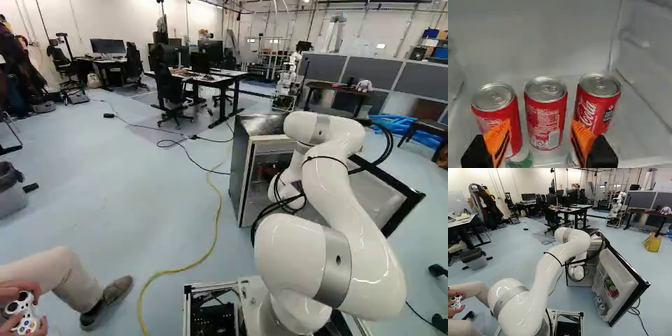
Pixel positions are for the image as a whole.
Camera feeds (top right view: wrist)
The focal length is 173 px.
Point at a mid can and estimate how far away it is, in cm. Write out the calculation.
Location: (545, 114)
Edge pixels: (525, 114), (565, 114)
Size in pixels = 565 - 525 = 40 px
True size ≈ 5.3 cm
Depth = focal length * true size / size in pixels = 173 * 5.3 / 40 = 22.9 cm
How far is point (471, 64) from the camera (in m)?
0.41
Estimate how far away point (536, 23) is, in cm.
37.4
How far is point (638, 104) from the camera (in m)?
0.36
